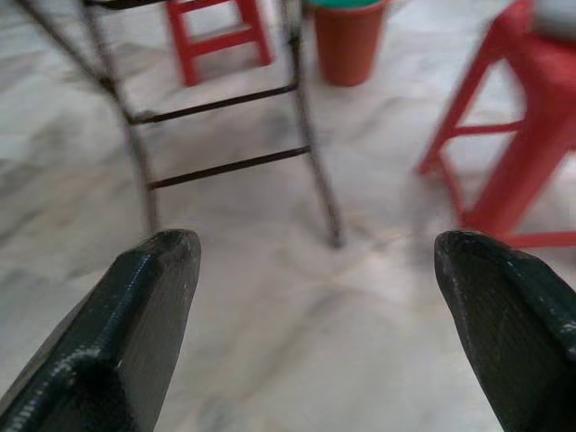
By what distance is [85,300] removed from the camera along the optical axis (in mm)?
64

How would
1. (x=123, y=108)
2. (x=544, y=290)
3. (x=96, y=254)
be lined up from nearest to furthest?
1. (x=544, y=290)
2. (x=123, y=108)
3. (x=96, y=254)

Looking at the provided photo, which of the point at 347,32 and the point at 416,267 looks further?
the point at 347,32

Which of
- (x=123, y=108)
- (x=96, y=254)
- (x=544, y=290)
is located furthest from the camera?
(x=96, y=254)

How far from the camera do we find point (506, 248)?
7.6 centimetres

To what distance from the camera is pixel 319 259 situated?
2.728 feet

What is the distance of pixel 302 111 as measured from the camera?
30.69 inches

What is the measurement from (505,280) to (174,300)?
68 mm

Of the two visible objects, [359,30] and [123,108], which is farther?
[359,30]

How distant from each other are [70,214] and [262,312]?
56.5 centimetres

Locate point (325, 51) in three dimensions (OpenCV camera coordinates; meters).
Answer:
(0.104, -0.457, 1.013)

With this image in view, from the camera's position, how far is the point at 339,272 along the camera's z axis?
0.814 metres

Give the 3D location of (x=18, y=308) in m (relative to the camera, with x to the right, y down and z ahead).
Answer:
(-0.607, 0.208, 0.824)

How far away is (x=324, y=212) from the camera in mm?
873

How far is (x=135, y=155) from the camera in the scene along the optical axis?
0.761m

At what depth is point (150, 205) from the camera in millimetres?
820

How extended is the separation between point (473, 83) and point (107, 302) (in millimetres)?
791

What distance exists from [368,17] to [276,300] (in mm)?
725

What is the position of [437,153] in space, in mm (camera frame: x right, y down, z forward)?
(347, -145, 844)

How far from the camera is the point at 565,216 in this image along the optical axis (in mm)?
817

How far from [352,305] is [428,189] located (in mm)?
340

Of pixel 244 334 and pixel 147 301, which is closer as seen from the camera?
pixel 147 301

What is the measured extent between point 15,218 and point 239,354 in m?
0.697
